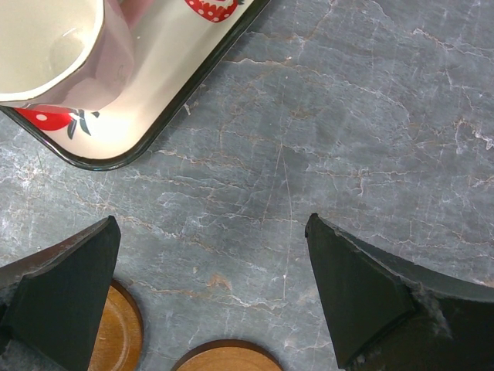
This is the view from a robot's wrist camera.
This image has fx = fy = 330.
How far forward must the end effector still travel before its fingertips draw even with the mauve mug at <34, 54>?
approx. 116 mm
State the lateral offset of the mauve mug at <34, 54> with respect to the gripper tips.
left 113 mm
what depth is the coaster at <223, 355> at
approx. 268 mm
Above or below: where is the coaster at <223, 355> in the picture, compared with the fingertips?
below
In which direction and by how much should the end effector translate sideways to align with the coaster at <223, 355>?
right 8 mm
